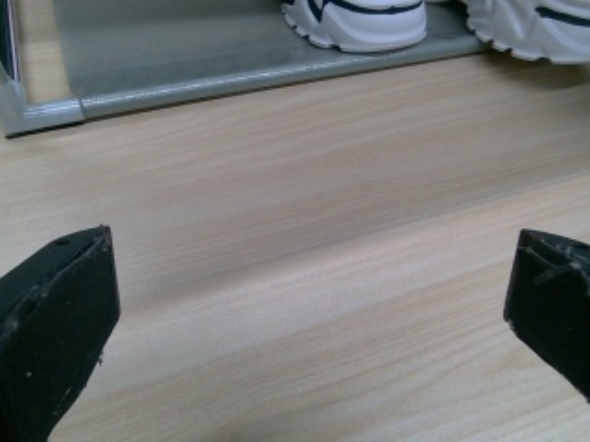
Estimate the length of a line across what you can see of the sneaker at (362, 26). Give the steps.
True size: about 8.1 cm
Endpoints: (292, 26), (424, 26)
Size in pixels = 424 - 292 = 132 px
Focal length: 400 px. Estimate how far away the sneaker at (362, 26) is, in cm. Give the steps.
Distance from the camera = focal length * true size / size in pixels = 400 * 8.1 / 132 = 24.5 cm
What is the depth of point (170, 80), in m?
0.212
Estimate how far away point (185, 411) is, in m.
0.136
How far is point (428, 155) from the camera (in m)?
0.215
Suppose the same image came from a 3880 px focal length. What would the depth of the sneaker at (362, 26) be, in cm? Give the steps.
Distance from the camera = focal length * true size / size in pixels = 3880 * 8.1 / 132 = 238.1 cm
